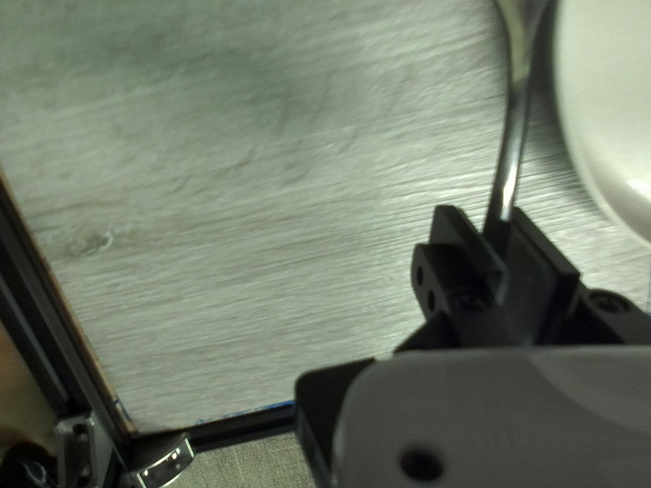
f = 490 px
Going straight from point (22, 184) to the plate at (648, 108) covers 0.28 meters.
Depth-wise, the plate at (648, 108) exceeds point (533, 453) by 0.16 meters.
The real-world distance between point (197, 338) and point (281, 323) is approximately 0.04 meters.
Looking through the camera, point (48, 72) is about 0.18 meters away.
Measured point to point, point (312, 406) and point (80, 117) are 0.16 meters apart.
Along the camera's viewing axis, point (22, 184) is 0.20 meters out.
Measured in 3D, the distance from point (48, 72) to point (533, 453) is 0.20 meters.
